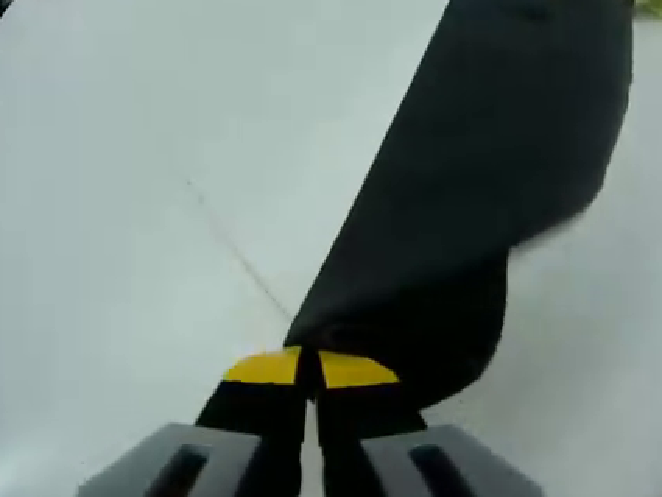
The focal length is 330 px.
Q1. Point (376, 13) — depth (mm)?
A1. 137

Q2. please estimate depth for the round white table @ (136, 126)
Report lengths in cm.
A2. 15.5

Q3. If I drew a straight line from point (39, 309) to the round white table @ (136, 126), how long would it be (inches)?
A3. 5.9

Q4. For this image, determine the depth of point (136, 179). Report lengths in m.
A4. 0.151

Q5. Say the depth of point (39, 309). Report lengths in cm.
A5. 16.0

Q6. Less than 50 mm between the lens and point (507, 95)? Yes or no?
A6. no

